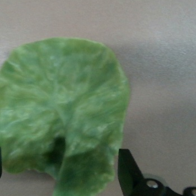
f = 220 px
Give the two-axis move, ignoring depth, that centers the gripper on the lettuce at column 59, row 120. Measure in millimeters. right by 0, then up by 29
